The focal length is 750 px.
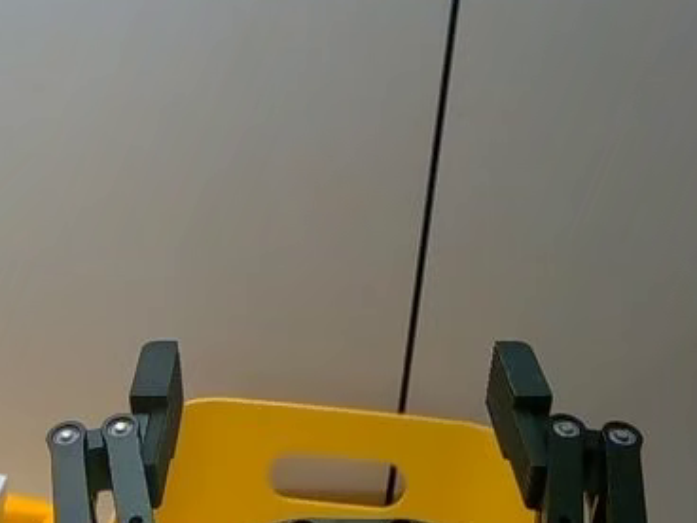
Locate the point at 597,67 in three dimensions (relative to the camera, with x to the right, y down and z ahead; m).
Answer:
(0.129, -0.102, 0.392)

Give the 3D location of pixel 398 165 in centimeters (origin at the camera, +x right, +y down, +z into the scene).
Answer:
(2.7, -5.2, 40.7)

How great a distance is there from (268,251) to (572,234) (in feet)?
0.551

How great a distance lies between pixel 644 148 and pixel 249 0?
224mm

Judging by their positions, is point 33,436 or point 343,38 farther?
point 33,436

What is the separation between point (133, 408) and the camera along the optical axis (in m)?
0.153

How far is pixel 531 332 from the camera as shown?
0.433 meters

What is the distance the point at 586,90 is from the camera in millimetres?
396

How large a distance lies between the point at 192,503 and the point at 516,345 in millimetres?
313

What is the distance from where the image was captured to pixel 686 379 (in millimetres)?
440

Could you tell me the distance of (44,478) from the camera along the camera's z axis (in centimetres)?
45.7

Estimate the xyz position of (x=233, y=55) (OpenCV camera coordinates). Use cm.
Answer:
(-6.1, -11.0, 38.9)

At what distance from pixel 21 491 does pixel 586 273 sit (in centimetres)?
36.5

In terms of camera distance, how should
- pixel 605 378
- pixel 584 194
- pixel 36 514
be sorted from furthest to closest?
pixel 605 378, pixel 584 194, pixel 36 514

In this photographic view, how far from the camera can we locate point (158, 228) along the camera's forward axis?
413 mm

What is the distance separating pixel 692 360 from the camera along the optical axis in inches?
17.20

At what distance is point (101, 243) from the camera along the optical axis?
16.36 inches

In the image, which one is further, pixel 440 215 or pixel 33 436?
pixel 33 436

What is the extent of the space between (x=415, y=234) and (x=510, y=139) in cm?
7.2

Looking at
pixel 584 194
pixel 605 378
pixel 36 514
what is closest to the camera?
pixel 36 514

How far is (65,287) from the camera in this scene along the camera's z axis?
16.63 inches

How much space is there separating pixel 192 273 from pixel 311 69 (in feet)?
0.436

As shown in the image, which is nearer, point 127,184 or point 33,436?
point 127,184
